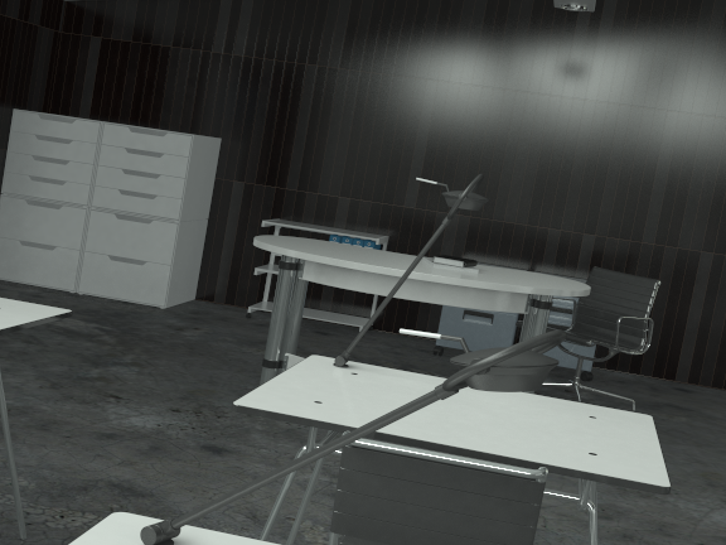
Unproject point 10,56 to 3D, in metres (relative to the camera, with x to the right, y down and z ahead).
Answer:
(-2.35, -1.44, 7.41)

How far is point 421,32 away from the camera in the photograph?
756cm

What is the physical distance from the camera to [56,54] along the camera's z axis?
8.04 meters

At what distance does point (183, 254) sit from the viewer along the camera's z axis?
7547 millimetres

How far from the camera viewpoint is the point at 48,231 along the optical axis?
24.7 feet

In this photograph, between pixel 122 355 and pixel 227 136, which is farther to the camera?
pixel 227 136

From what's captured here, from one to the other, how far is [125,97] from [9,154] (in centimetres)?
94

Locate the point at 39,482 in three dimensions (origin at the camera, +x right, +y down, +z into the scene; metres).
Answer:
(-1.05, 0.68, 3.67)

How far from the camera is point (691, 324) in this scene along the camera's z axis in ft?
24.2

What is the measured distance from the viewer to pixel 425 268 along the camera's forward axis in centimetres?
497

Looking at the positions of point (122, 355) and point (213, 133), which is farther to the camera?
point (213, 133)

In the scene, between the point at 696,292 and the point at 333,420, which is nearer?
the point at 333,420

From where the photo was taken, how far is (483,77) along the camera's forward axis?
296 inches

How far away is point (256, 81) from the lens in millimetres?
7795

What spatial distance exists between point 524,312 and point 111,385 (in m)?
1.90

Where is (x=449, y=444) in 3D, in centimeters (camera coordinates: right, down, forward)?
(17, 35, 226)

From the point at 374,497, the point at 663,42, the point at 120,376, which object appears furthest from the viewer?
the point at 663,42

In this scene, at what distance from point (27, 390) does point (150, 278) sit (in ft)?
8.72

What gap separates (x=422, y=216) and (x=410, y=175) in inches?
11.4

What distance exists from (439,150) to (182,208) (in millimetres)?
1776

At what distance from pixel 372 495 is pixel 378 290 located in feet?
9.07

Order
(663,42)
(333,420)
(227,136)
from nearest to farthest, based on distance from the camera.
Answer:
(333,420) < (663,42) < (227,136)

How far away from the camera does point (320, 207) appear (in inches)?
306
